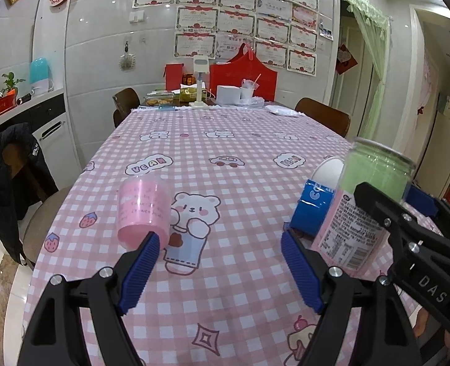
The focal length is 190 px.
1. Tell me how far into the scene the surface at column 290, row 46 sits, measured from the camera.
Approximately 1098 mm.
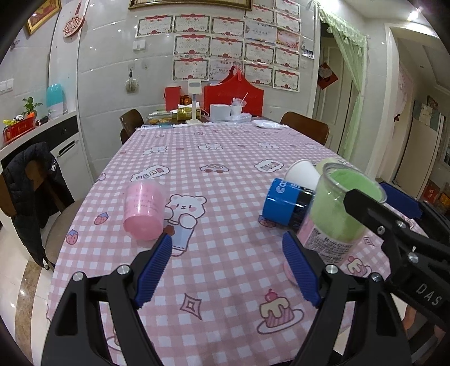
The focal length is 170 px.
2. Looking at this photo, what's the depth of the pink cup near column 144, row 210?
I'd say 196 mm.
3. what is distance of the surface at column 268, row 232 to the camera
Approximately 248 mm.
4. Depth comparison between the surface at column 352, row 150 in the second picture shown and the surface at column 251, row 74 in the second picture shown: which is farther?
That's the surface at column 352, row 150 in the second picture shown.
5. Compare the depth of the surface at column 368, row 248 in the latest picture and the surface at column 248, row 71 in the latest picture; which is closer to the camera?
The nearer one is the surface at column 368, row 248 in the latest picture.
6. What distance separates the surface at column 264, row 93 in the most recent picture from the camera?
Close to 1280 mm.
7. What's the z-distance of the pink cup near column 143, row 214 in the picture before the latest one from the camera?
Somewhere near 168 mm.
